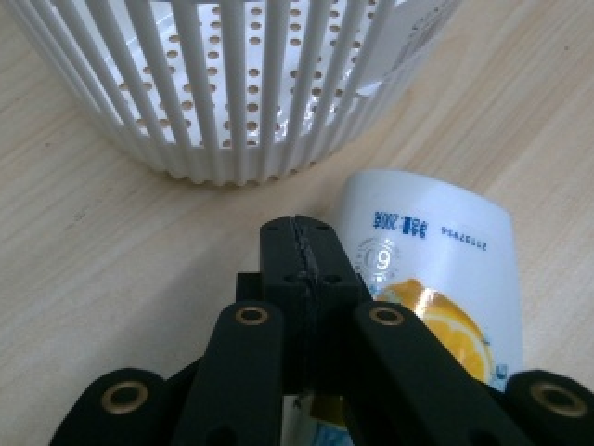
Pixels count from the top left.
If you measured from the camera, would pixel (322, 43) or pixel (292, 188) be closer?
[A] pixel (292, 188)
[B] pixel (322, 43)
[B] pixel (322, 43)
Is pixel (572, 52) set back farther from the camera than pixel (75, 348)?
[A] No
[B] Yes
[B] Yes
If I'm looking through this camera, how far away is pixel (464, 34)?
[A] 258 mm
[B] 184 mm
[B] 184 mm
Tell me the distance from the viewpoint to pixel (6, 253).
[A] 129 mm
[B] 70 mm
[A] 129 mm
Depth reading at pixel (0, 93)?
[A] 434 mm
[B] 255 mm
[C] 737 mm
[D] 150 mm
[D] 150 mm
